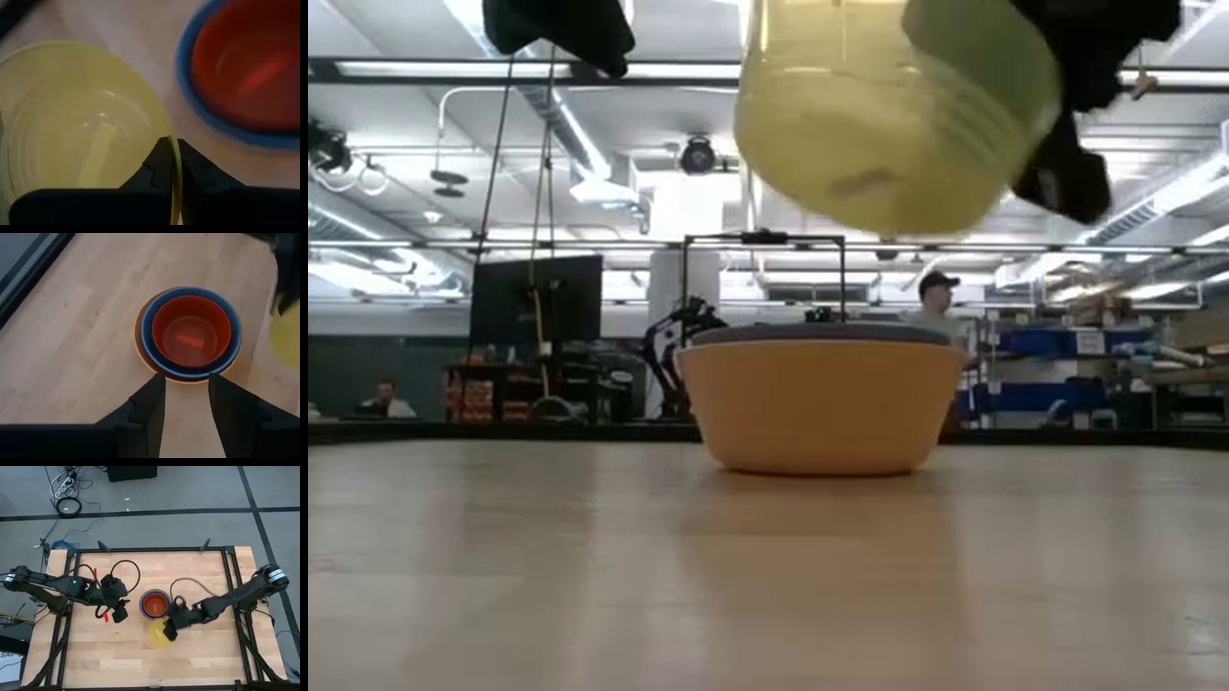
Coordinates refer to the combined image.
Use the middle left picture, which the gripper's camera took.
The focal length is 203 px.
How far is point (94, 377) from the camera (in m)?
0.360
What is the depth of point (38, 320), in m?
0.406
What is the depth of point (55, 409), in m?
0.340
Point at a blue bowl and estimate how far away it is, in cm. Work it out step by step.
Location: (234, 335)
Edges: (135, 334), (240, 334)
Span in the image = 240 - 135 = 105 px
Physical span ≈ 16.1 cm
Depth = focal length * physical span / span in the image = 203 * 16.1 / 105 = 31.1 cm
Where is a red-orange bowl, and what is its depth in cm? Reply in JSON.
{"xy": [191, 332], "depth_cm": 36.9}
